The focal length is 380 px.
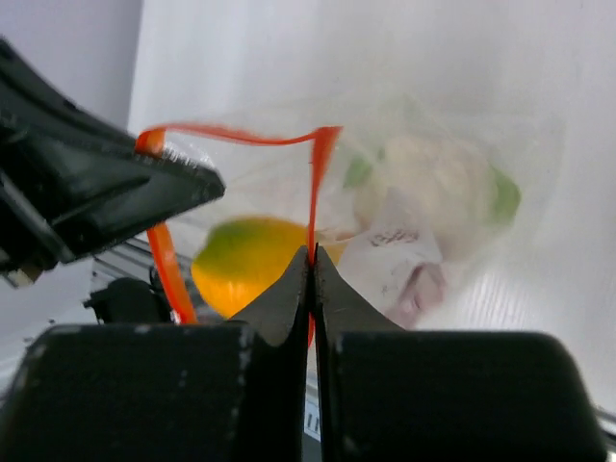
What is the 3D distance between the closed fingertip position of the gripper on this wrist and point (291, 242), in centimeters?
5.3

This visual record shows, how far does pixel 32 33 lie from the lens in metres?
0.58

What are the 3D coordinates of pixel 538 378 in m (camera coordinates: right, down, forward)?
(0.019, 0.012, 0.032)

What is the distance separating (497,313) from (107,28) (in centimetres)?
76.4

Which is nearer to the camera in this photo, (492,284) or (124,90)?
(492,284)

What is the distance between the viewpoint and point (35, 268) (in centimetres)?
18.7

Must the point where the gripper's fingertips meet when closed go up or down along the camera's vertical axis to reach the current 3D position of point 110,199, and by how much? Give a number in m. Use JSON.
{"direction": "up", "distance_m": 0.034}

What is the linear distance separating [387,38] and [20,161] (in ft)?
1.18

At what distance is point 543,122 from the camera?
31.9cm

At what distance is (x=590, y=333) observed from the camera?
30.1 centimetres

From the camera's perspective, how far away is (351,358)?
0.03 m

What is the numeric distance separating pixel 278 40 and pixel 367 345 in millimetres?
521

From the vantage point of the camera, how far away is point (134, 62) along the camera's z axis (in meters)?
0.71

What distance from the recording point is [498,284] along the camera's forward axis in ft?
1.11

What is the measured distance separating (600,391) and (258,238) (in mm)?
302

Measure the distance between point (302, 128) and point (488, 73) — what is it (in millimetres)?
210

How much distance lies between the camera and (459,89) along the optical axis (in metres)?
0.36

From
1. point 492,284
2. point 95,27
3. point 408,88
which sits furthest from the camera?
point 95,27

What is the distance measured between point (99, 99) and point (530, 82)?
0.69 meters

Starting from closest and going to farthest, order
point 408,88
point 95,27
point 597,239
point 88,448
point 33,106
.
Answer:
point 88,448 < point 33,106 < point 597,239 < point 408,88 < point 95,27

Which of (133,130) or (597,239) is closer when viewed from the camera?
(597,239)

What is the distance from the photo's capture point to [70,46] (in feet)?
2.06

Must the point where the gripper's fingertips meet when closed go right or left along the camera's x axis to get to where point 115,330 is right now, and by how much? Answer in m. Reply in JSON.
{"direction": "left", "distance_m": 0.018}

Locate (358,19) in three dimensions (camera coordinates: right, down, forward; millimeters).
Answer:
(52, -240, 419)

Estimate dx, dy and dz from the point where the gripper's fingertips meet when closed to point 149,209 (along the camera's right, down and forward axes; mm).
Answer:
(-83, -29, 44)

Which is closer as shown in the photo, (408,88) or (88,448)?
(88,448)

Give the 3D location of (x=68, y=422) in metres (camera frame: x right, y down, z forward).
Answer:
(-0.020, 0.015, 0.030)
